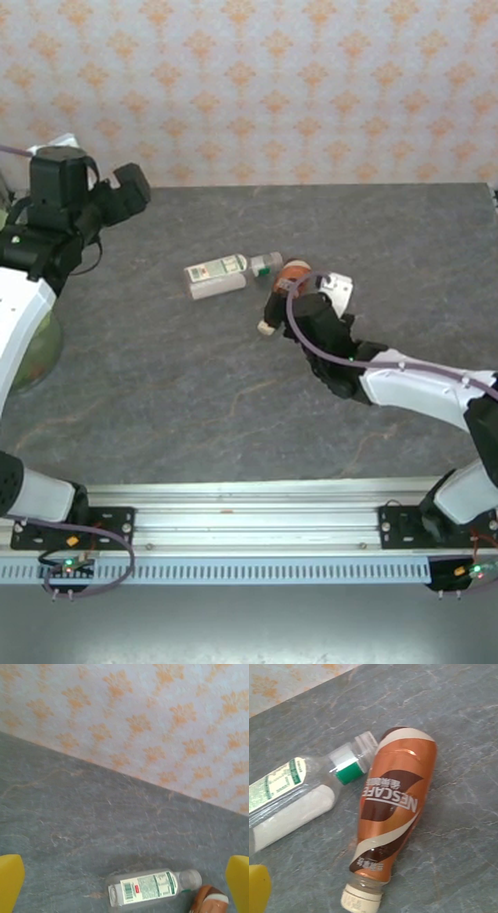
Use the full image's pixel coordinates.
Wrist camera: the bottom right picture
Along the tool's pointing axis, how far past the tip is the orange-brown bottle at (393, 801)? Approx. 3.9 in
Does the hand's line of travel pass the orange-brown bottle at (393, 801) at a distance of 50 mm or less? Yes
